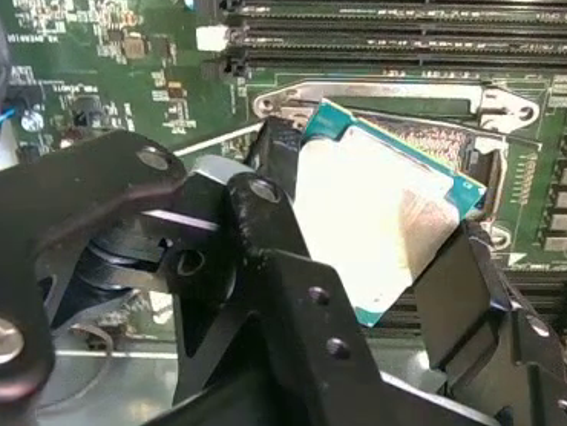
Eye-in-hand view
the spot at pixel (123, 311) to the spot at pixel (235, 209) depth separation:
17.6 cm
depth of the spot at pixel (560, 134):
21.8 cm
the spot at pixel (5, 239) depth estimate:
7.5 cm
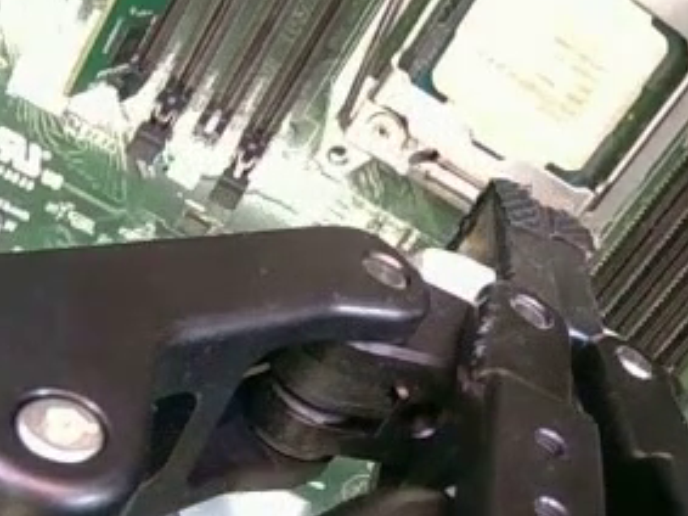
the spot at pixel (604, 161) to the spot at pixel (322, 429) depth separation:
11.9 cm
depth of the spot at pixel (81, 176):
24.3 cm
the spot at pixel (113, 281) depth estimate:
8.9 cm
